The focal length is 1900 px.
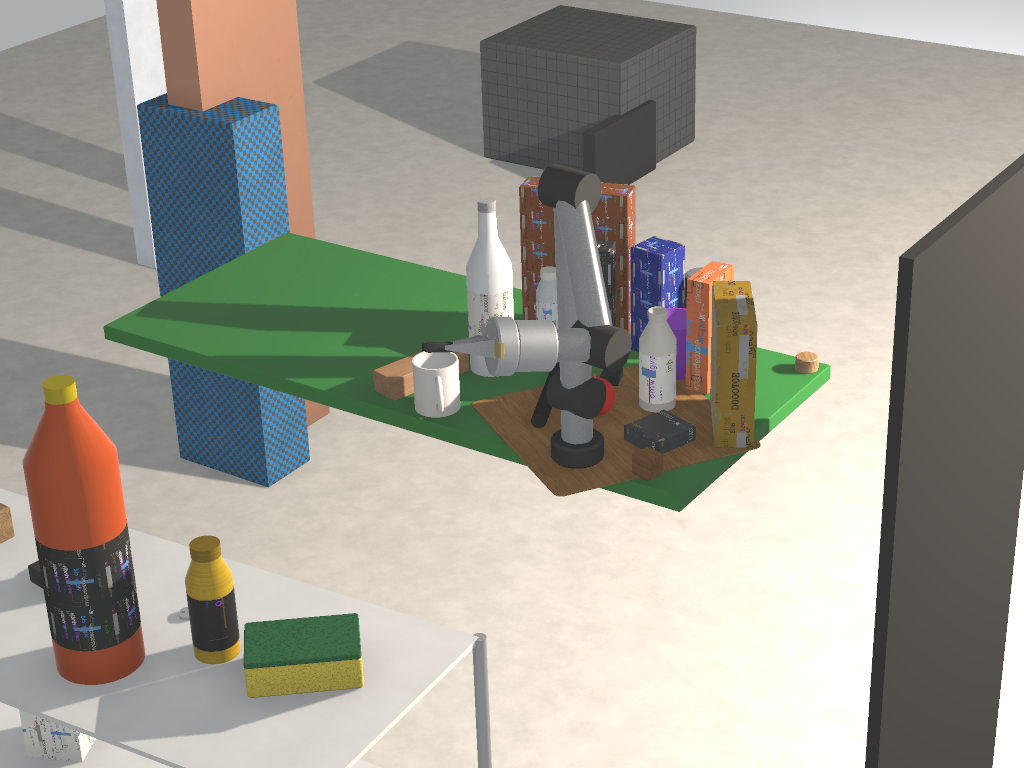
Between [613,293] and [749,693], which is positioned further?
[749,693]

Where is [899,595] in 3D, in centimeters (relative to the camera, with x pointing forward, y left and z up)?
(267.9, -54.7, -29.8)

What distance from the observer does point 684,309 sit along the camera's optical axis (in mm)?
3157

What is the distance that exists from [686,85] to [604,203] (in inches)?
124.86

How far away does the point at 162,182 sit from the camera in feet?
13.691

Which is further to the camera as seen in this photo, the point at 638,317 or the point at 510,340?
the point at 638,317

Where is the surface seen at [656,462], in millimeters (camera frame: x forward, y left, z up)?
(2840, -216, -117)

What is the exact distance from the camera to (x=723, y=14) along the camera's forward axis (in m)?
7.760

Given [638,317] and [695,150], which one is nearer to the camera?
[638,317]

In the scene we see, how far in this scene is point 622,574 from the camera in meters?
4.006

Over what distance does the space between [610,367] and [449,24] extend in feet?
17.516

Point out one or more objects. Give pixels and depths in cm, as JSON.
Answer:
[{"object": "cylinder", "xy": [806, 362], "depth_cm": 313.8}, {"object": "mug", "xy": [436, 384], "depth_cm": 299.7}]

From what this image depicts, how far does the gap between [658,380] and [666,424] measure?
9.5cm

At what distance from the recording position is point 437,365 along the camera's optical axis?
3.086 m

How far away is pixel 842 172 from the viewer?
6097mm

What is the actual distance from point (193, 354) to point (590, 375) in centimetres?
81.1

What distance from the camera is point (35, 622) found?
1.967 m

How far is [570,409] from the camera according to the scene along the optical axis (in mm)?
2845
